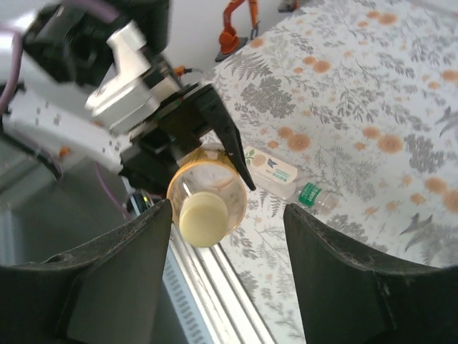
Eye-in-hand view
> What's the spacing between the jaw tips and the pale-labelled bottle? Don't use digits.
Thirty-eight centimetres
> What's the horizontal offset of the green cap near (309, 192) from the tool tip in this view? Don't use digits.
Right by fourteen centimetres
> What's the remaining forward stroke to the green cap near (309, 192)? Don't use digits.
Twenty-one centimetres
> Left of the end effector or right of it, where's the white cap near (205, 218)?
Left
